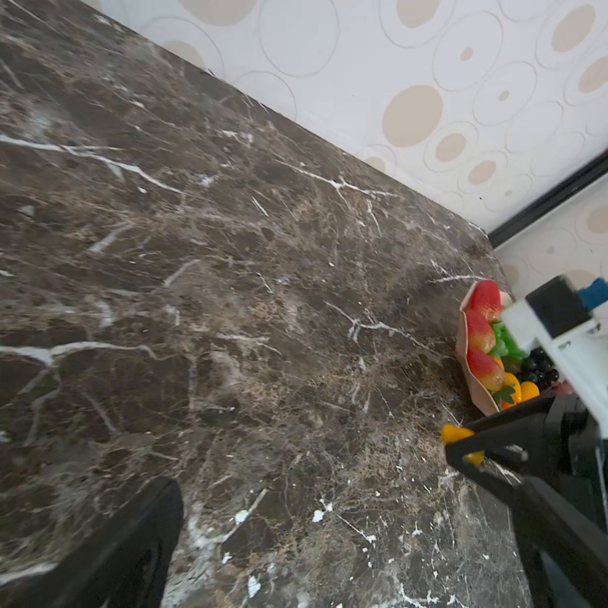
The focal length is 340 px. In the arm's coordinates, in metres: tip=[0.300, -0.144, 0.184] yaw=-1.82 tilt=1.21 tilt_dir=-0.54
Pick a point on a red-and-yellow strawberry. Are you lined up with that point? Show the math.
Red-and-yellow strawberry: pixel (487, 370)
Going straight down, the gripper lands at: (164, 545)
Gap right in the picture ~ 0.287 m
Gap up in the picture ~ 0.165 m
Picture right, in the arm's axes = (cos(yaw), sin(yaw)) = (cos(-1.82), sin(-1.82)) = (-0.247, -0.969)
Picture up, in the arm's axes = (-sin(yaw), cos(yaw)) = (0.969, -0.247)
Move = gap right * picture right + gap up * picture up = 0.287 * (-0.247, -0.969) + 0.165 * (0.969, -0.247) = (0.089, -0.319) m
Goal = tip + move = (0.300, -0.144) + (0.089, -0.319) = (0.389, -0.463) m
Distance to move = sqrt(0.089**2 + (-0.319)**2) = 0.331 m
Lined up (within 0.02 m)? 0.331 >= 0.02, so no
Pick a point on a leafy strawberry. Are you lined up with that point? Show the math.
Leafy strawberry: pixel (484, 302)
Going straight down, the gripper lands at: (164, 545)
Gap right in the picture ~ 0.320 m
Gap up in the picture ~ 0.271 m
Picture right, in the arm's axes = (cos(yaw), sin(yaw)) = (cos(-1.82), sin(-1.82)) = (-0.247, -0.969)
Picture up, in the arm's axes = (-sin(yaw), cos(yaw)) = (0.969, -0.247)
Move = gap right * picture right + gap up * picture up = 0.320 * (-0.247, -0.969) + 0.271 * (0.969, -0.247) = (0.184, -0.377) m
Goal = tip + move = (0.300, -0.144) + (0.184, -0.377) = (0.484, -0.521) m
Distance to move = sqrt(0.184**2 + (-0.377)**2) = 0.420 m
Lined up (within 0.02 m)? 0.420 >= 0.02, so no
